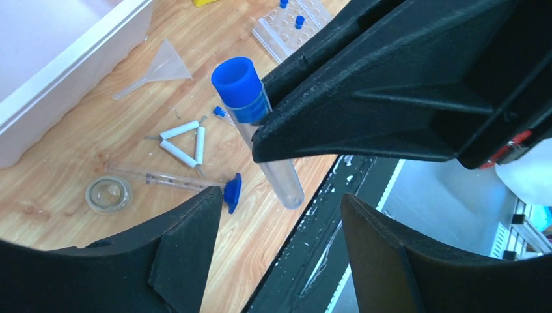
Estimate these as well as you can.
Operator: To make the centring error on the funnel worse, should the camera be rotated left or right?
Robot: right
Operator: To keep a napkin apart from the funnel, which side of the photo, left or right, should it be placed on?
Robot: right
